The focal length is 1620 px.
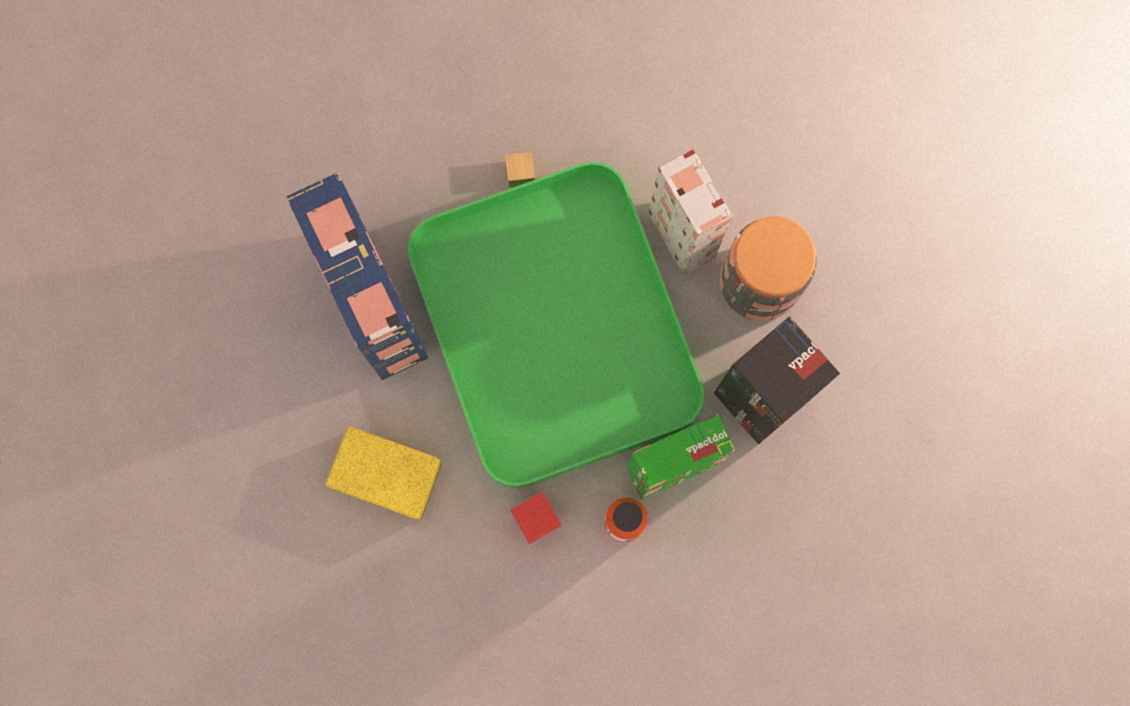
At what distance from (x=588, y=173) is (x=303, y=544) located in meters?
0.505

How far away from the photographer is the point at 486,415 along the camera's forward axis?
1.733 meters

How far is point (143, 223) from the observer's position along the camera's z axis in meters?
1.770

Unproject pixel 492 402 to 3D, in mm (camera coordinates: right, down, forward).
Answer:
(-78, 54, 1735)

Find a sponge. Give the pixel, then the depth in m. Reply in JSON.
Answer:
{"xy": [383, 473], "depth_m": 1.687}

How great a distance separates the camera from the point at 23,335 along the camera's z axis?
5.740ft

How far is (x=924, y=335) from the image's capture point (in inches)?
68.92

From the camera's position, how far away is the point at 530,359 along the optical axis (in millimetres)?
1743

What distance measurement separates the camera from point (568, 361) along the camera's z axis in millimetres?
1743

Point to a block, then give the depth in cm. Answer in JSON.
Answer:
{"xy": [536, 518], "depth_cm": 167.9}

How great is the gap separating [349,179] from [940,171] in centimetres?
65.1

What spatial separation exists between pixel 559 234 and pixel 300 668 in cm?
53.9

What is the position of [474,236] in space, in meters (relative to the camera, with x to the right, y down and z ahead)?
(-0.099, -0.128, 1.765)

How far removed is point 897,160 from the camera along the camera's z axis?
70.19 inches

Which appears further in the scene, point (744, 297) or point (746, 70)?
point (746, 70)

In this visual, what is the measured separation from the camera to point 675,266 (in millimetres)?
1763

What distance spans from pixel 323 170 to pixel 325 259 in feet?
0.875

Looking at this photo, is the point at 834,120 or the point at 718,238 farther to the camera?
the point at 834,120

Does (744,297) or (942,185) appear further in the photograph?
(942,185)
